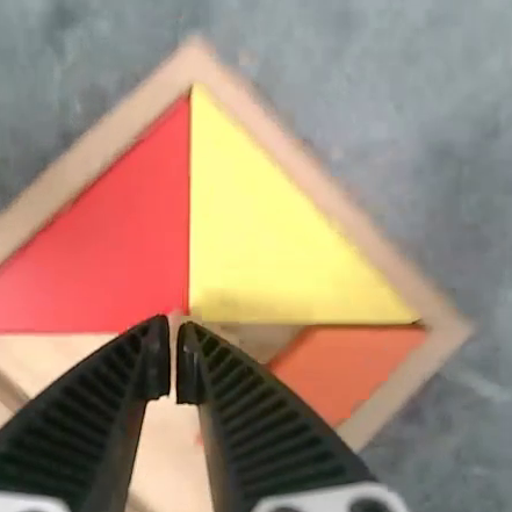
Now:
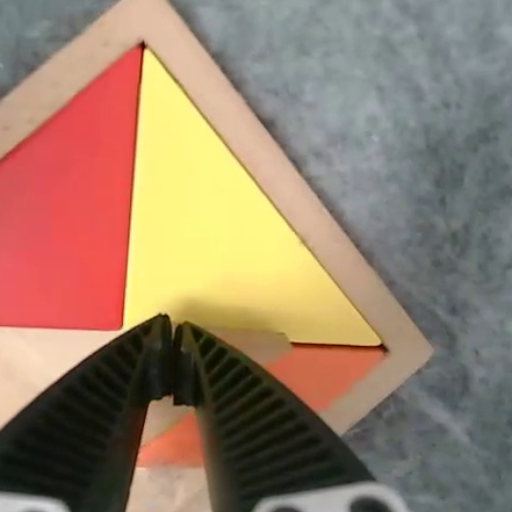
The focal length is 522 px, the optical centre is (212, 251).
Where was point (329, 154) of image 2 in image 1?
[356, 163]
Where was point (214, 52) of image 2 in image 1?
[252, 87]
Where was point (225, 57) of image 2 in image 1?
[263, 90]
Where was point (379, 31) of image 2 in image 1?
[388, 58]
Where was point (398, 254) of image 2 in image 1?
[427, 245]
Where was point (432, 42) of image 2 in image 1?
[434, 62]
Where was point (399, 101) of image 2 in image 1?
[412, 113]
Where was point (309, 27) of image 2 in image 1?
[329, 59]
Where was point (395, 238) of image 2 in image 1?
[422, 231]
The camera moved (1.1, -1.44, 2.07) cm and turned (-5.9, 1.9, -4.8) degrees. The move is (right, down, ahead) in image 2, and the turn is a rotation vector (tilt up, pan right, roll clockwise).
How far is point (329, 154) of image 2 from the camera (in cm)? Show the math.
Same point in image 1: (356, 163)
Lens distortion: small
Corrected for the turn = (356, 163) rotated by (5.9, -1.9, 4.8) degrees = (350, 120)
Shift in y = 120 - 154 = -34 px
Pixels from centre = 120 - 251 = -131 px
Depth = (focal length · move down - pixels from centre · move ahead) / shift = (522 · (-1.44) - (-131) · 2.07) / (-34) = (-751.68 - (-271.17)) / (-34) = -480.51 / (-34) = 14.1 cm
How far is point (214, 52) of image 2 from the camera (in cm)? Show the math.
Same point in image 1: (252, 87)
Lens distortion: small
Corrected for the turn = (252, 87) rotated by (5.9, -1.9, 4.8) degrees = (252, 30)
Shift in x = 252 - 214 = 38 px
Pixels from centre = 252 - 212 = 40 px
Depth = (focal length · move right - pixels from centre · move ahead) / shift = (522 · 1.1 - 40 · 2.07) / 38 = (574.2 - 82.8) / 38 = 491.4 / 38 = 12.9 cm
